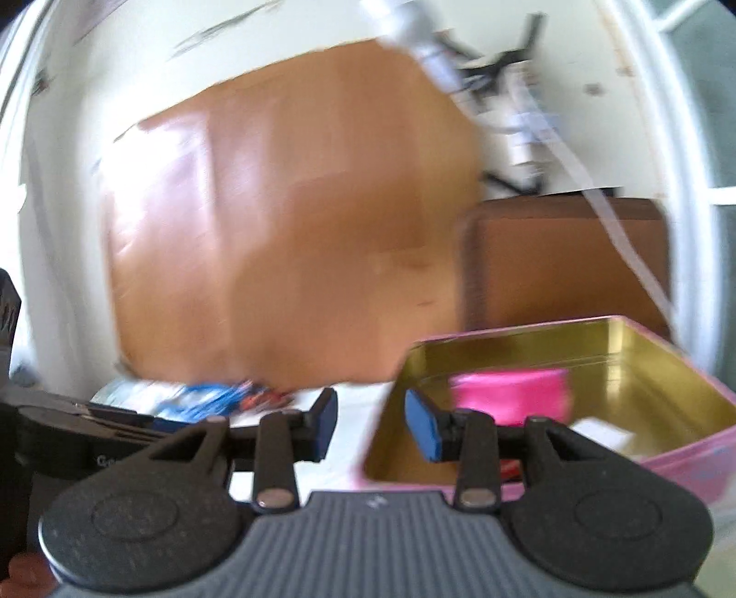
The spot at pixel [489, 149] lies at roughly 43 centimeters from the camera.
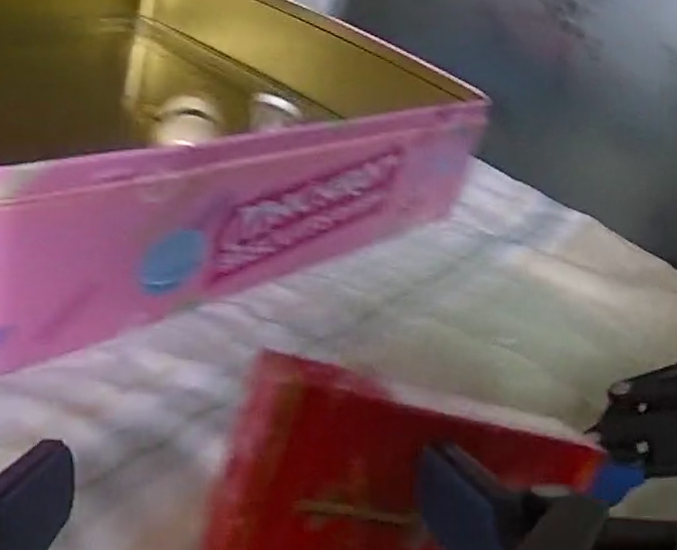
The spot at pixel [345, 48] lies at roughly 45 centimeters from the camera.
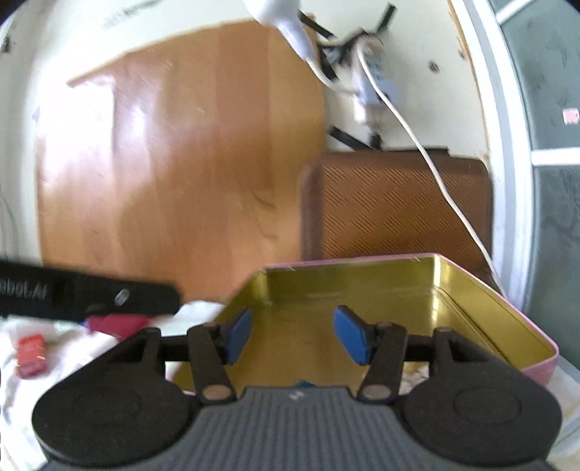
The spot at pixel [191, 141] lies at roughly 42 centimeters from the camera.
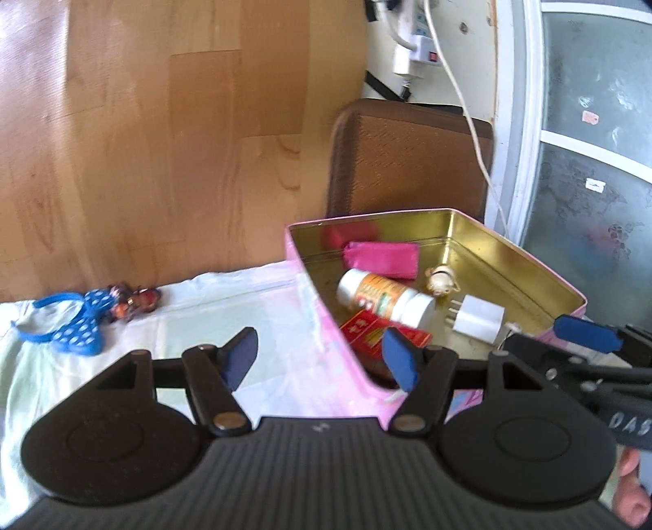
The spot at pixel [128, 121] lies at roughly 30 centimeters from the camera.
